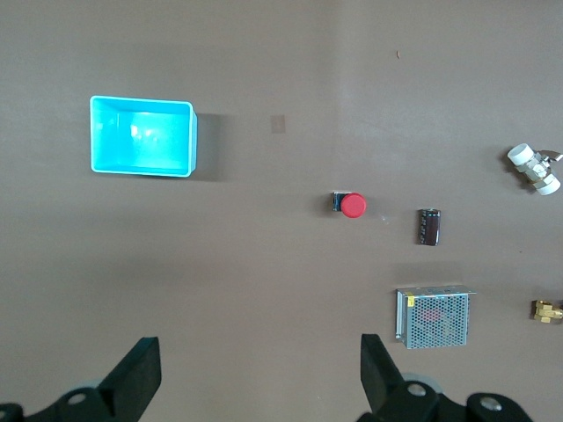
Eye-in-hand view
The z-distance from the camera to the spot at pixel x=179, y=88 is twenty-two inches.
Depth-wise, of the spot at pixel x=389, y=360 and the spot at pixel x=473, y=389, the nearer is the spot at pixel x=389, y=360.
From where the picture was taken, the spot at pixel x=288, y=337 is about twenty-five inches away.
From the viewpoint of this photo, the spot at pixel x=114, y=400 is four inches away.
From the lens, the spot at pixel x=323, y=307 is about twenty-four inches away.
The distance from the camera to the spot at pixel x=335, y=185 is twenty-three inches.
